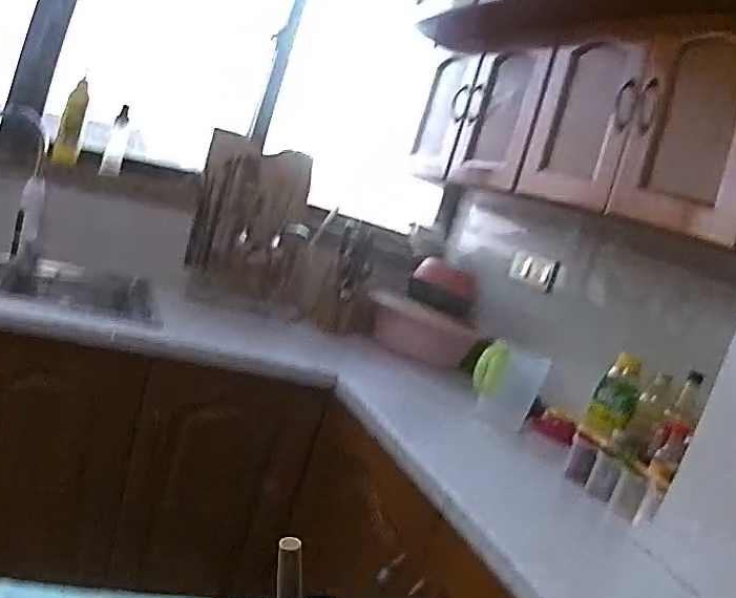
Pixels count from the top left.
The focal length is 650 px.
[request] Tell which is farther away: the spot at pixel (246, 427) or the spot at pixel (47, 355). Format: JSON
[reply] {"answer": "spot at pixel (246, 427)"}
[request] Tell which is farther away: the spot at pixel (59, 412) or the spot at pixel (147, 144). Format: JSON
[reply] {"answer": "spot at pixel (147, 144)"}
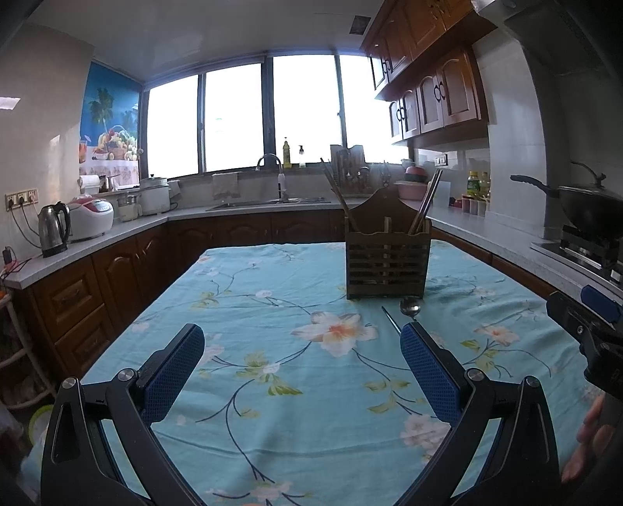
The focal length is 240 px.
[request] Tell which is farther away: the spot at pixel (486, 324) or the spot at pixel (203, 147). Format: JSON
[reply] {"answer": "spot at pixel (203, 147)"}
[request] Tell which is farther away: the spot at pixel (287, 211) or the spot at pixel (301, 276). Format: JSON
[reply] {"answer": "spot at pixel (287, 211)"}
